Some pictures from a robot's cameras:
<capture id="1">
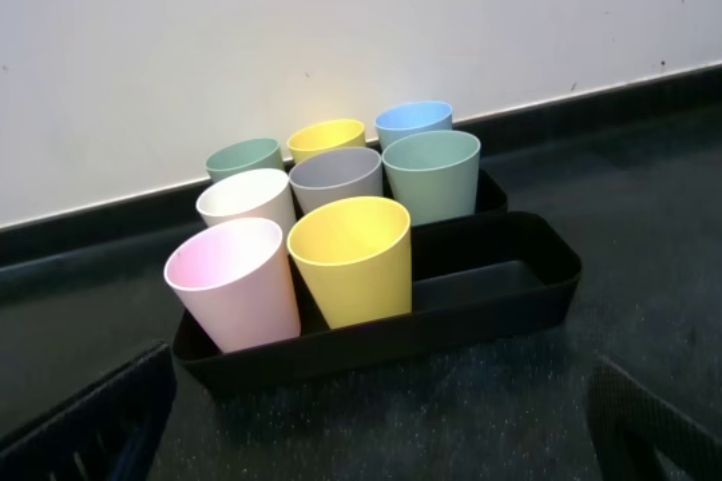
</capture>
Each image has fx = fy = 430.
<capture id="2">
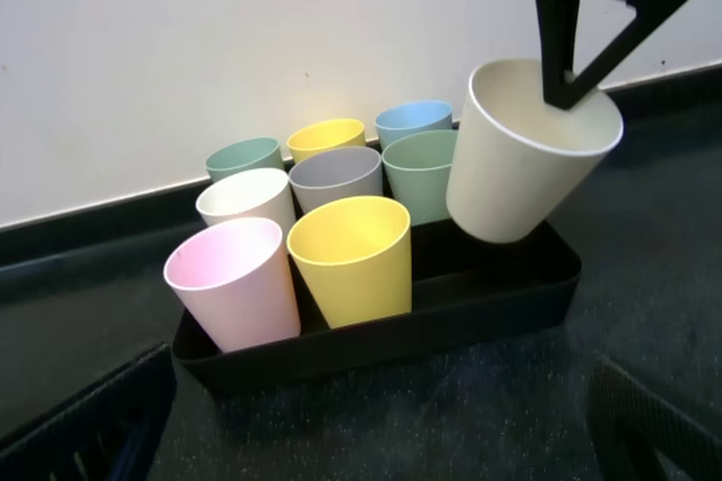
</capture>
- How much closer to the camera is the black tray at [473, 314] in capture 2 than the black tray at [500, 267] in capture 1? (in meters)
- 0.078 meters.
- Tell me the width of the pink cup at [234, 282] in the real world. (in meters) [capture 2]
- Approx. 0.067 meters.
